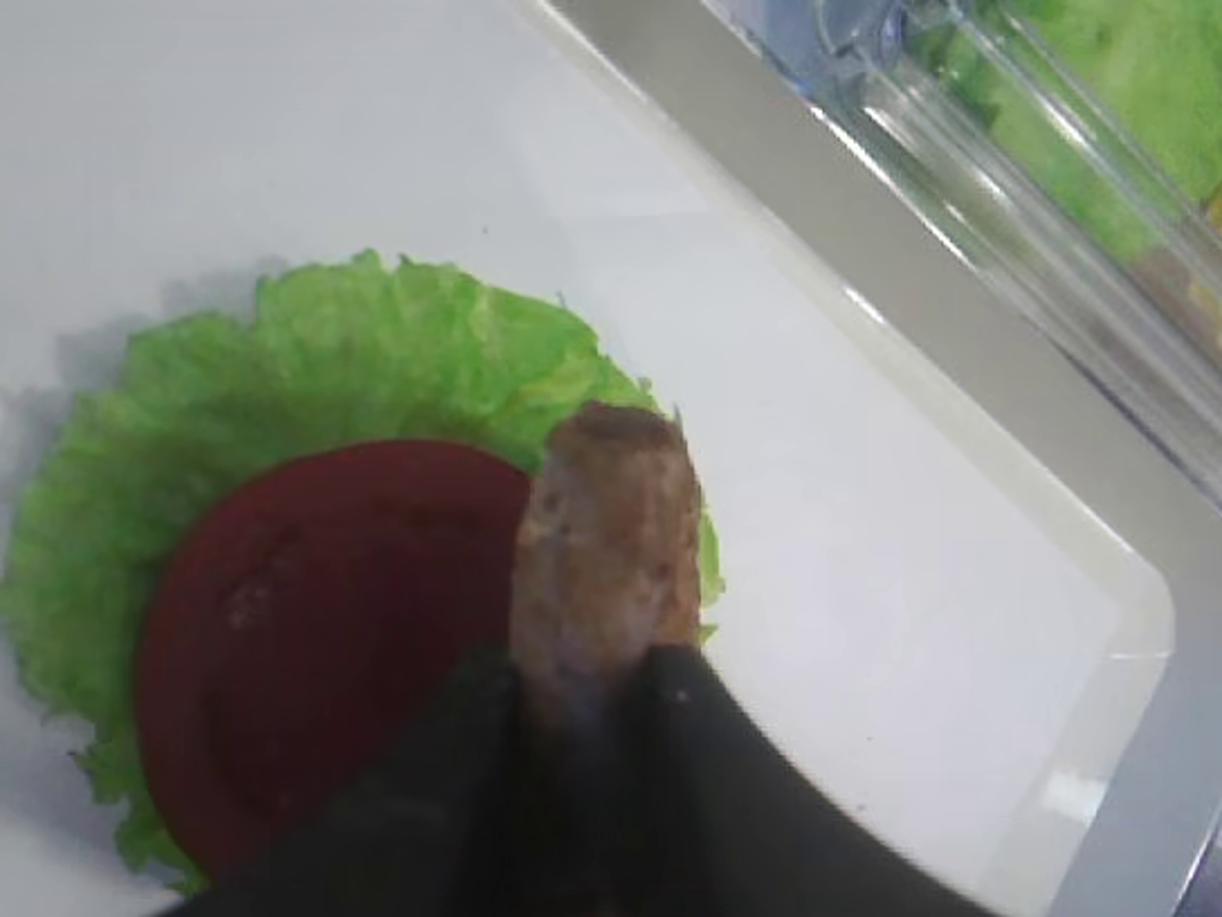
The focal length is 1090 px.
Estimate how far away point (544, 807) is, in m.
0.113
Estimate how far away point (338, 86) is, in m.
0.205
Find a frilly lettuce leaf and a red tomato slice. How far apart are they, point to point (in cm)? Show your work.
Frilly lettuce leaf: at (311, 360), depth ≈ 18.0 cm
Red tomato slice: at (311, 632), depth ≈ 17.4 cm
Offset in the image plane ≈ 4.4 cm
Depth offset = 18.0 − 17.4 = 0.6 cm
Distance = √(offset in the image plane² + depth offset²) = √(4.4² + 0.6²) = 4.4 cm
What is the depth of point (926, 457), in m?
0.259
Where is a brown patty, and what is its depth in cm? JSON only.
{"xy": [616, 565], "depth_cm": 11.6}
